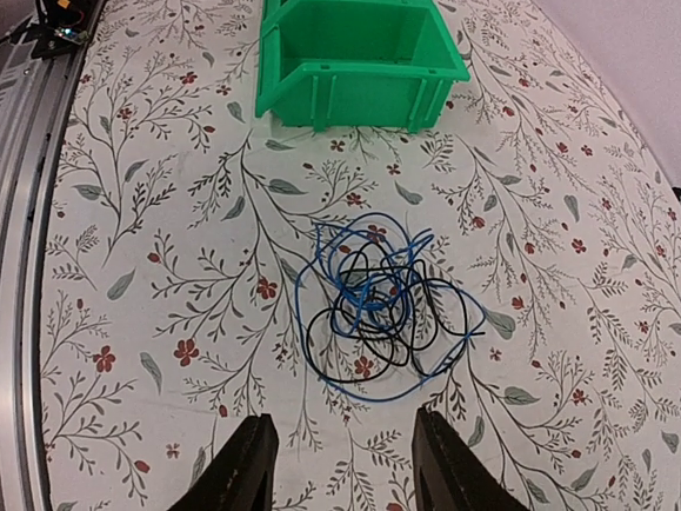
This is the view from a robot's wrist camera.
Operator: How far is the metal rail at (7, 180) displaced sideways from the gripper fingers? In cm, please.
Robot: left 32.0
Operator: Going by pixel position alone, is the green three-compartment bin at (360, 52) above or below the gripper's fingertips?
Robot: above
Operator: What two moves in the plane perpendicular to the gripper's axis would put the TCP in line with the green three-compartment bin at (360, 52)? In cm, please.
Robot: right 2.6 / up 8.4
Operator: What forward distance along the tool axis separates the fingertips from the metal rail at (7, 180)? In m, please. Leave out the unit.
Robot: 0.226
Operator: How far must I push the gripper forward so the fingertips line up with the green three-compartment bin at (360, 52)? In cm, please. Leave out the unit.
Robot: 38.5
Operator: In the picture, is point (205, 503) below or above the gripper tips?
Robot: below
